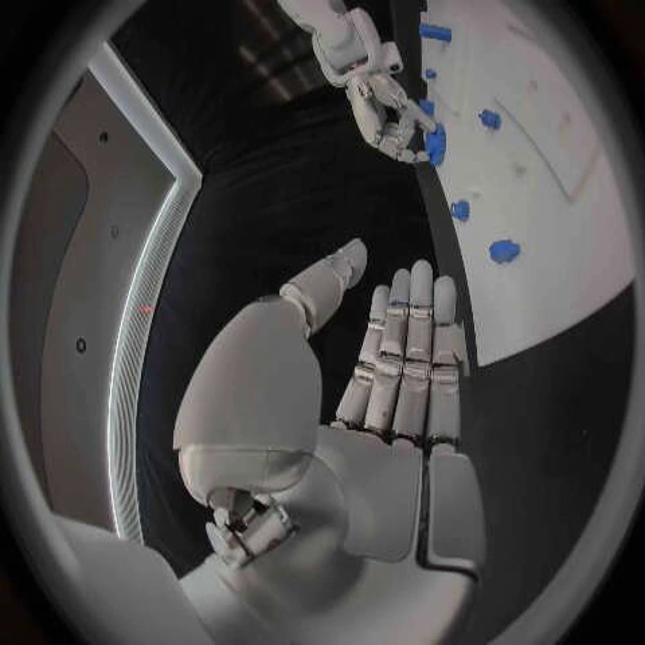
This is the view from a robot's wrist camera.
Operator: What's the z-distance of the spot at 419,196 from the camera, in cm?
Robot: 69.4
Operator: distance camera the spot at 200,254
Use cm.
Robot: 103.2
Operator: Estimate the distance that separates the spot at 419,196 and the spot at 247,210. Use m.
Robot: 0.963
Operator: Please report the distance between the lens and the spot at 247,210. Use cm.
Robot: 98.9
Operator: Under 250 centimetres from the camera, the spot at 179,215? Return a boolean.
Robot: true
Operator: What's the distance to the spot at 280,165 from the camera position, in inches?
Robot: 40.5
